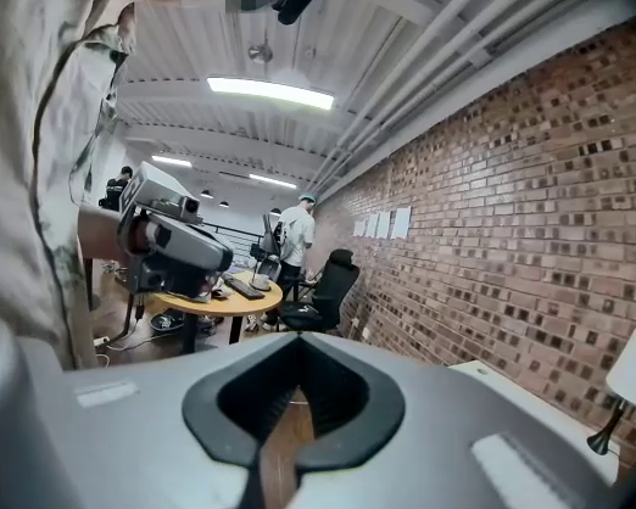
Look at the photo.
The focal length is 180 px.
Of the two, the spot at pixel x=294, y=219 and the spot at pixel x=239, y=130, the one nearest the camera is the spot at pixel x=294, y=219.
As the crow flies, the spot at pixel x=395, y=99 to the spot at pixel x=440, y=134 is 0.48 m.
The direct distance between the spot at pixel x=294, y=219 and the spot at pixel x=150, y=140 works out to 4.21 m.
